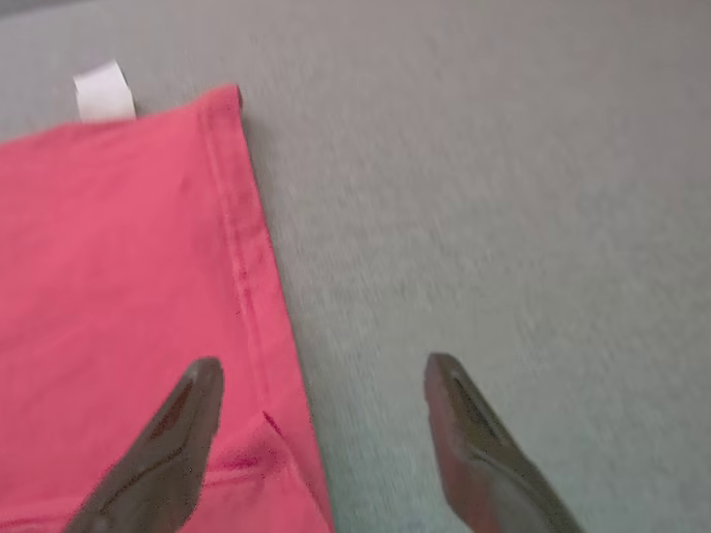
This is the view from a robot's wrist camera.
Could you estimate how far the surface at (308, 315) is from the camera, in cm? 19.5 centimeters
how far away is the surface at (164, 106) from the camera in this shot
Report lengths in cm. 26.2 centimeters
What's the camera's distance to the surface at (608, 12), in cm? 33.8 centimeters
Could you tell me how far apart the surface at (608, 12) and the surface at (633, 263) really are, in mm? 199 millimeters
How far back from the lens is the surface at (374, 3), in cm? 33.5 centimeters
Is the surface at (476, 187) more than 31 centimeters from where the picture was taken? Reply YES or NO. NO
